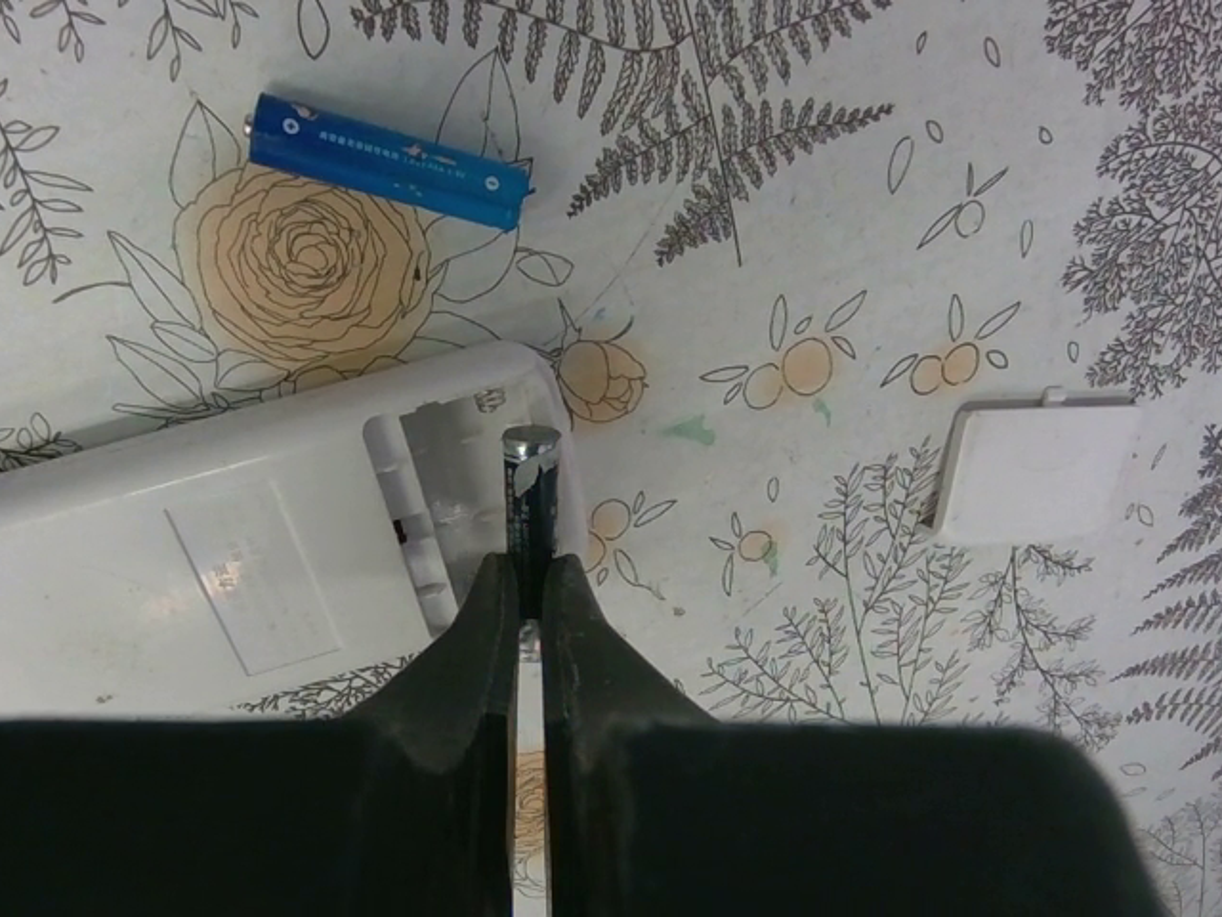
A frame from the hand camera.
Query: What's the depth of the blue battery @ (317,144) in this frame?
1) 2.9 in 2) 4.8 in 3) 1.8 in 4) 7.8 in
Result: 2
Query: Need the blue battery @ (317,144)'s length.
1) 1.6 in 2) 3.5 in 3) 1.1 in 4) 2.4 in
Result: 1
